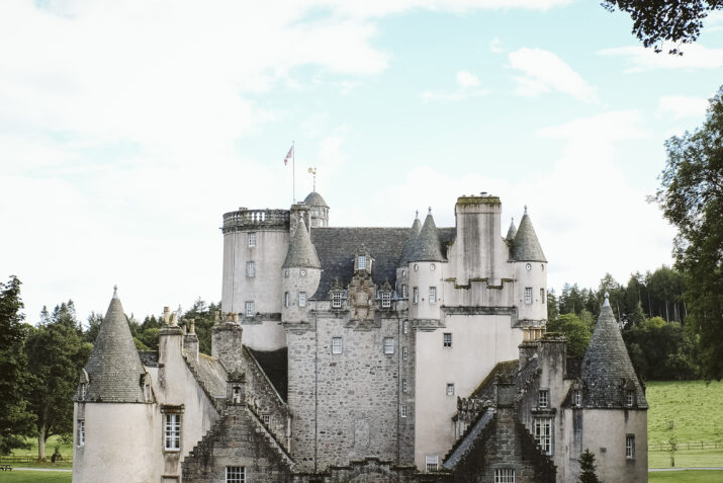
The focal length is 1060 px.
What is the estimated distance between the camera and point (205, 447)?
40.0 m

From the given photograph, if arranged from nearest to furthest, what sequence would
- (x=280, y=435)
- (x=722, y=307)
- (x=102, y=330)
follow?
(x=722, y=307), (x=102, y=330), (x=280, y=435)

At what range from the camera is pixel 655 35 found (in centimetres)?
2065

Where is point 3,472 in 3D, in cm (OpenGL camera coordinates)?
(-2393, -1542, -7046)

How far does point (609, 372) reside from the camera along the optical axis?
49445mm

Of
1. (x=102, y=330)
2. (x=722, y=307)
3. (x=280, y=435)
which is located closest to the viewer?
(x=722, y=307)

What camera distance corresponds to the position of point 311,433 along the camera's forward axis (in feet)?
215

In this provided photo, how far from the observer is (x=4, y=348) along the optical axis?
38016mm

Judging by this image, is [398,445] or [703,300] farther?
[398,445]

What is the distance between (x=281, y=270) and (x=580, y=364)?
24.6m

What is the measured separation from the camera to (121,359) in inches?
1898

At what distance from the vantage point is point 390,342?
6669cm

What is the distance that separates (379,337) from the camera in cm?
6677

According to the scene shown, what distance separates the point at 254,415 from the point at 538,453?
1083cm

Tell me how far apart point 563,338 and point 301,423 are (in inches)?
824

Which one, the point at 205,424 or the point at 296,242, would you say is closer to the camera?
the point at 205,424

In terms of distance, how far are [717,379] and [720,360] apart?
3.33 meters

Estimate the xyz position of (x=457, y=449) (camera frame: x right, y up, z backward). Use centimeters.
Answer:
(421, -908, -4601)

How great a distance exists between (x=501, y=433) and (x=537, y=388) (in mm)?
12586

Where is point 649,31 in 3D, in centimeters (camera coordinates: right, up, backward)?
(558, 405, -2054)

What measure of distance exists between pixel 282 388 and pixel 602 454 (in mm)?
24774

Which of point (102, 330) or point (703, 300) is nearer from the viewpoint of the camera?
point (703, 300)

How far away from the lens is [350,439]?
65464 mm
